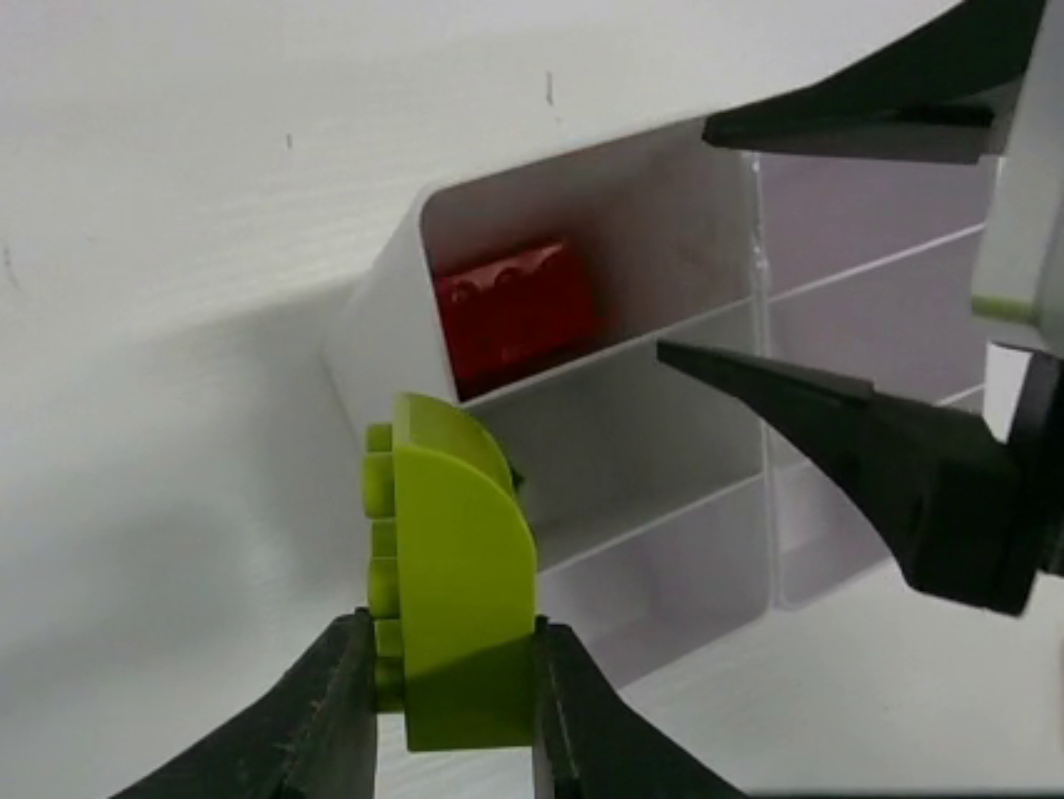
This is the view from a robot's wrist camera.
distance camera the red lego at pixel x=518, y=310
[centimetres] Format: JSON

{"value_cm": 32.7}

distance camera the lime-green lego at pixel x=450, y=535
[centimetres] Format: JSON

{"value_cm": 13.9}

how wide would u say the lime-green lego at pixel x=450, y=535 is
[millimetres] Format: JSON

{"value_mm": 24}

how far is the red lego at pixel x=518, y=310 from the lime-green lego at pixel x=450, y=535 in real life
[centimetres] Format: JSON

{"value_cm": 20.2}

